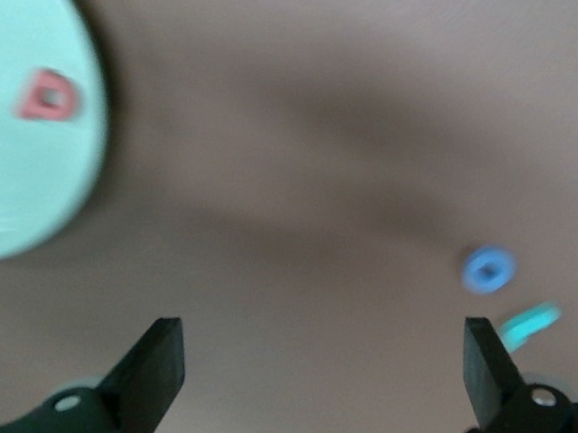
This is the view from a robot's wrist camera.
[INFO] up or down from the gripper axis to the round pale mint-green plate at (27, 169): up
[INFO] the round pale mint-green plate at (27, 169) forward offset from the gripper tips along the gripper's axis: 10.6 centimetres
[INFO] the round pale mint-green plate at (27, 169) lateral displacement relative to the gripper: 17.5 centimetres left
